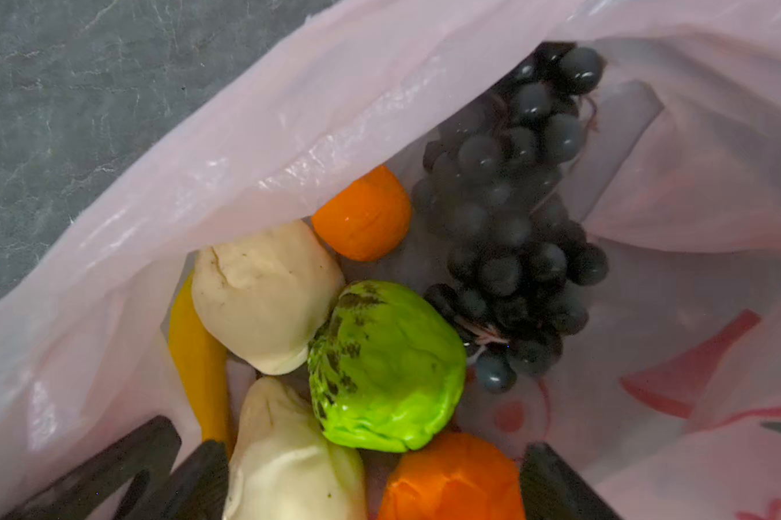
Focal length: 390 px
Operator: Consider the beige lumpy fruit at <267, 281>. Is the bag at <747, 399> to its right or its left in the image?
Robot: right
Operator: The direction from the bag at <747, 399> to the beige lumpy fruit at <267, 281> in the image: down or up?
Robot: up
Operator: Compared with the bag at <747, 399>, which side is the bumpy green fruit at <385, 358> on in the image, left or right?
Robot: left
